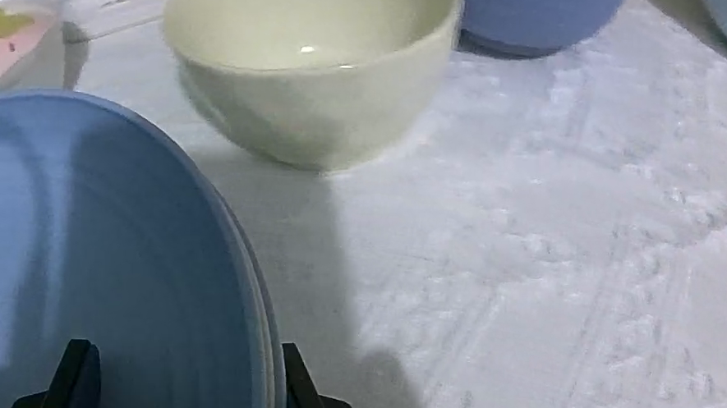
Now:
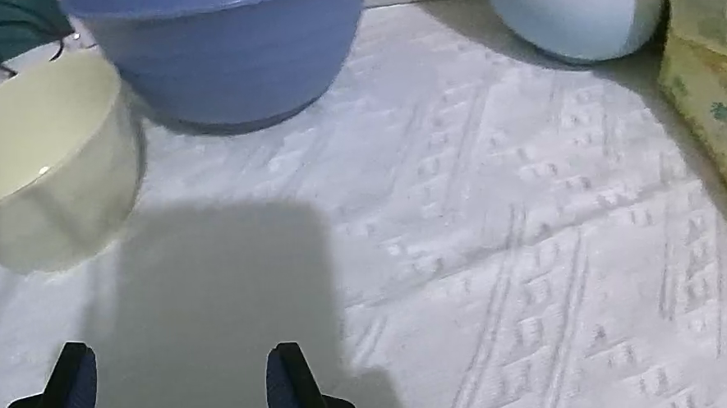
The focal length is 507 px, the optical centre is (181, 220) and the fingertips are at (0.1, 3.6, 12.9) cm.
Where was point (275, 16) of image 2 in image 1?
out of view
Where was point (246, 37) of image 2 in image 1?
out of view
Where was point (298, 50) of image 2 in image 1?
out of view
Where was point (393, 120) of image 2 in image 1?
[640, 80]
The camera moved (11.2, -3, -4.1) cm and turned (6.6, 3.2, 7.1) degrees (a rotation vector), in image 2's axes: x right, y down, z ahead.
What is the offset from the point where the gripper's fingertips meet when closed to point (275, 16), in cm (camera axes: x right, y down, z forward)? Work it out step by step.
In image 1: out of view, so can't triangulate
Depth ≈ 18.1 cm
Right of the camera ≈ 3.6 cm
Down from the camera ≈ -7.8 cm
Offset = (right, down, depth) - fingertips = (3.6, -7.8, 18.1) - (0.1, 3.6, 12.9) = (3.5, -11.4, 5.2) cm
Between the fingers? no
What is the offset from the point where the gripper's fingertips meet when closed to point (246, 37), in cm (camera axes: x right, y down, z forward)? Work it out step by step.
In image 1: out of view, so can't triangulate
Depth ≈ 18.9 cm
Right of the camera ≈ 2.5 cm
Down from the camera ≈ -7.2 cm
Offset = (right, down, depth) - fingertips = (2.5, -7.2, 18.9) - (0.1, 3.6, 12.9) = (2.4, -10.8, 6.0) cm
Between the fingers? no
